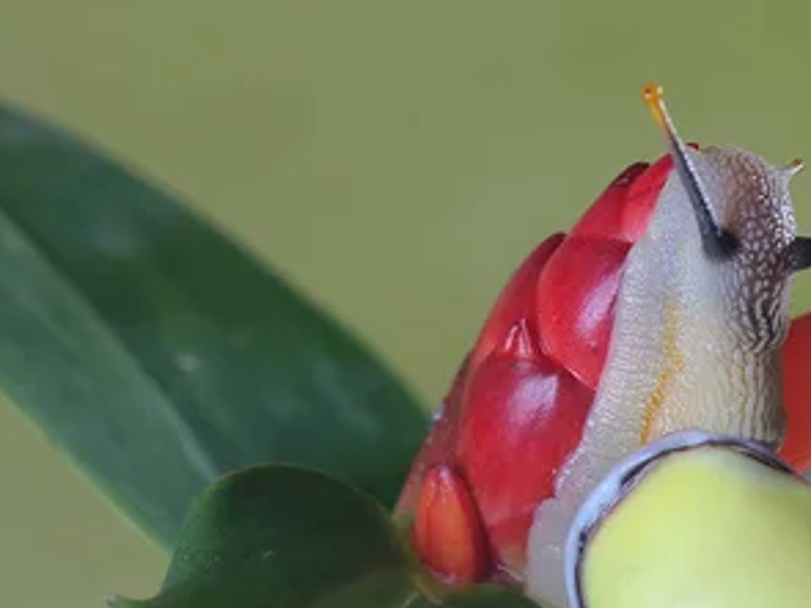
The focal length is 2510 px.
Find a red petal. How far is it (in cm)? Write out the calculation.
Location: (518, 444)
Endpoints: (498, 559), (529, 364)
Apparent size = sqrt((529 - 498)^2 + (559 - 364)^2) = 197 px
Real size: about 1.5 cm
Distance from the camera = focal length * real size / apparent size = 2510 * 1.5 / 197 = 19.1 cm
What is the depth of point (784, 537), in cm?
16.8
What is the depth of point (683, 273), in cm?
18.3
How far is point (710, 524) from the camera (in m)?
0.169
